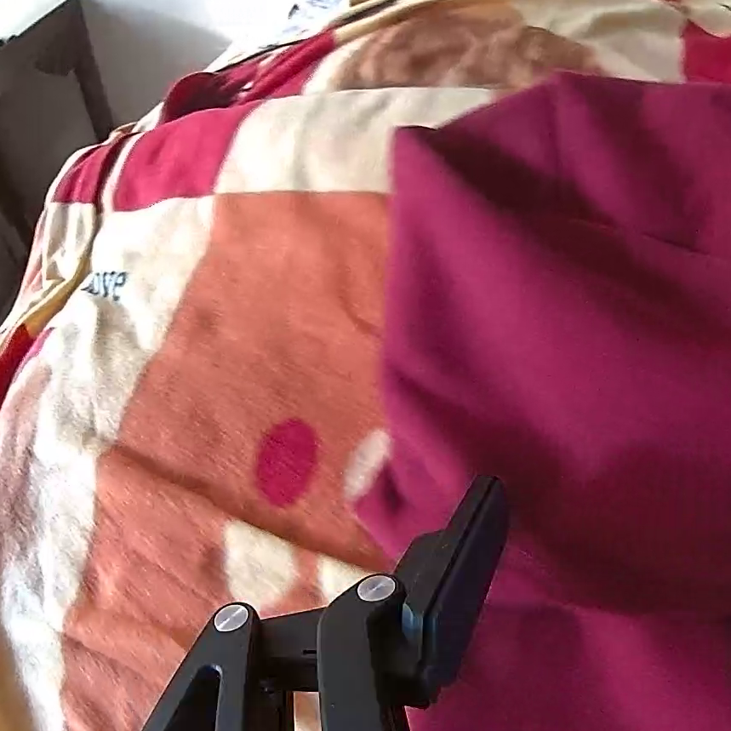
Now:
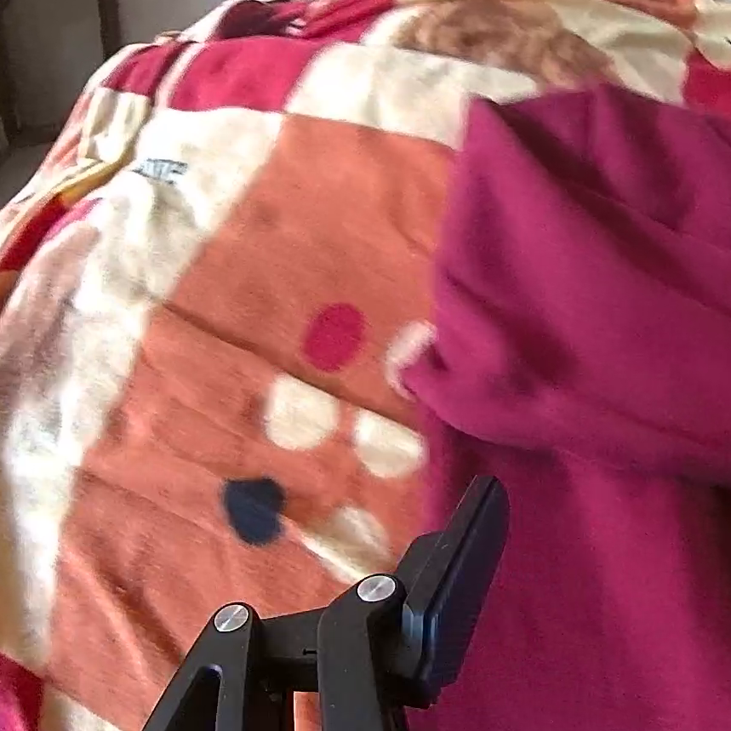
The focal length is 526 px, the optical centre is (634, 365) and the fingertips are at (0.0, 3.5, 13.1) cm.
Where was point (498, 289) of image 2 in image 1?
[453, 381]
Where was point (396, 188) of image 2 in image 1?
[341, 261]
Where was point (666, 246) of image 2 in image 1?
[681, 277]
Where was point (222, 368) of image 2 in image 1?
[175, 516]
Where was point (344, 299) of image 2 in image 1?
[293, 414]
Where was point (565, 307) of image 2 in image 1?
[545, 393]
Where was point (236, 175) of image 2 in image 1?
[174, 278]
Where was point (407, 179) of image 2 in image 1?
[352, 249]
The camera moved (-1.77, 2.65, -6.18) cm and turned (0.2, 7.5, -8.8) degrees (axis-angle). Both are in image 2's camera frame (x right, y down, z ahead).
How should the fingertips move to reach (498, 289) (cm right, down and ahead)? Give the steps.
Match in image 1: (453, 381)
Lens distortion: small
Without the rotation = (453, 381) rotated by (-0.2, -7.5, 8.8) degrees = (372, 349)
Shift in x = 372 - 498 = -126 px
Pixels from centre = 372 - 634 = -262 px
Depth = (focal length · move right - pixels from centre · move ahead) / shift = (526 · (-1.77) - (-262) · (-6.18)) / (-126) = (-931.02 - 1619.16) / (-126) = -2550.18 / (-126) = 20.2 cm
Right of the camera ≈ -5.4 cm
Down from the camera ≈ -3.0 cm
Offset = (right, down, depth) - fingertips = (-5.4, -3.0, 20.2) - (0.0, 3.5, 13.1) = (-5.4, -6.5, 7.1) cm
Would the fingertips close on that exact spot? no
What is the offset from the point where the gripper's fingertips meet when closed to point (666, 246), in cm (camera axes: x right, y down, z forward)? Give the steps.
Match in image 1: (681, 277)
Lens distortion: small
Without the rotation = (681, 277) rotated by (-0.2, -7.5, 8.8) degrees = (625, 282)
Shift in x = 625 - 666 = -41 px
Pixels from centre = 625 - 634 = -9 px
Depth = (focal length · move right - pixels from centre · move ahead) / shift = (526 · (-1.77) - (-9) · (-6.18)) / (-41) = (-931.02 - 55.62) / (-41) = -986.64 / (-41) = 24.1 cm
Right of the camera = (x - centre x) · depth / focal length = (666 - 634) · 24.1 / 526 = 1.5 cm
Down from the camera = (y - centre y) · depth / focal length = (246 - 365) · 24.1 / 526 = -5.5 cm
Offset = (right, down, depth) - fingertips = (1.5, -5.5, 24.1) - (0.0, 3.5, 13.1) = (1.5, -9.0, 11.0) cm
Would the fingertips close on that exact spot? no
